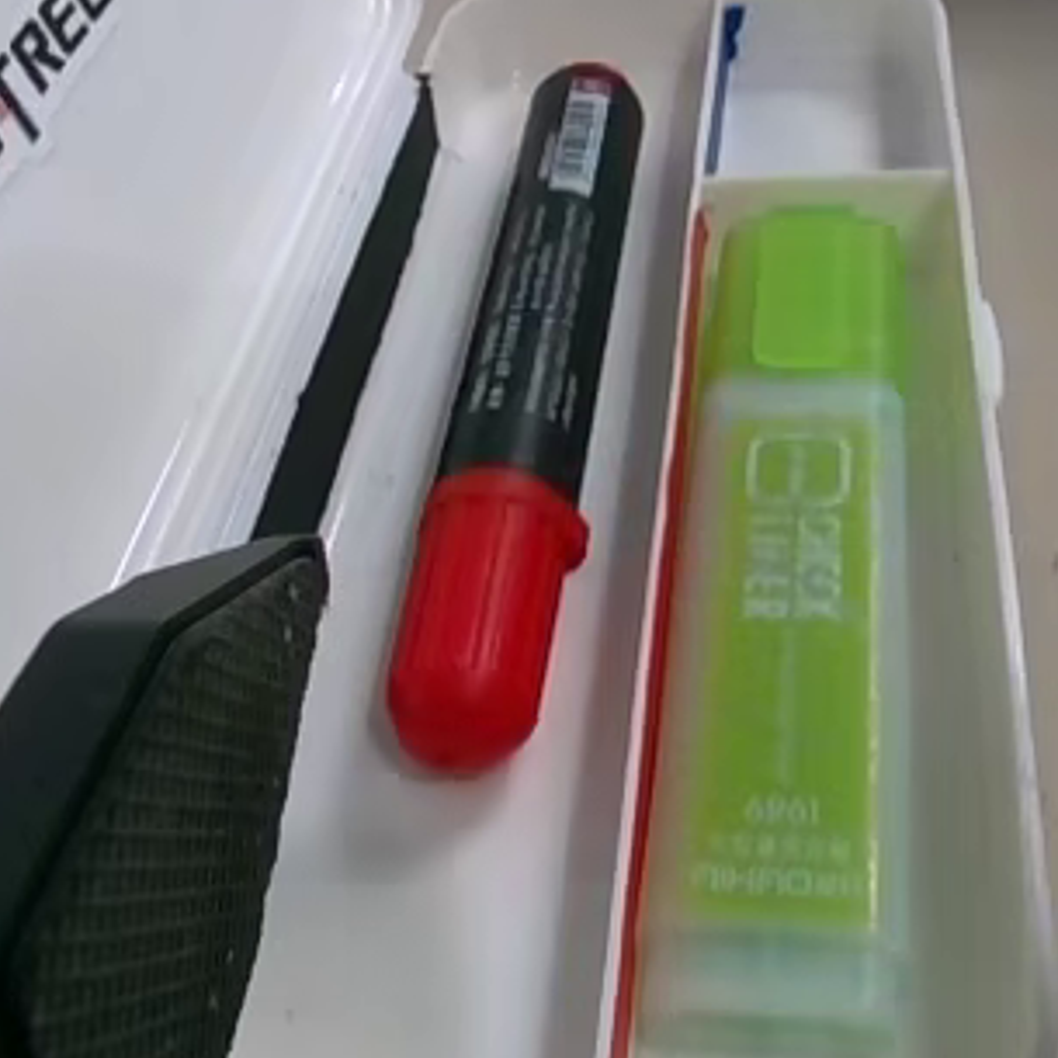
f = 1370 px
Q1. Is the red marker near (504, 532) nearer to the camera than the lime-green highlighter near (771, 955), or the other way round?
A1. the lime-green highlighter

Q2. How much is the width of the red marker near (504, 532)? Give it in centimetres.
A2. 1.7 cm

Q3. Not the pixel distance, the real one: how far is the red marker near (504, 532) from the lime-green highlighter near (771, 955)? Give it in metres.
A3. 0.058 m

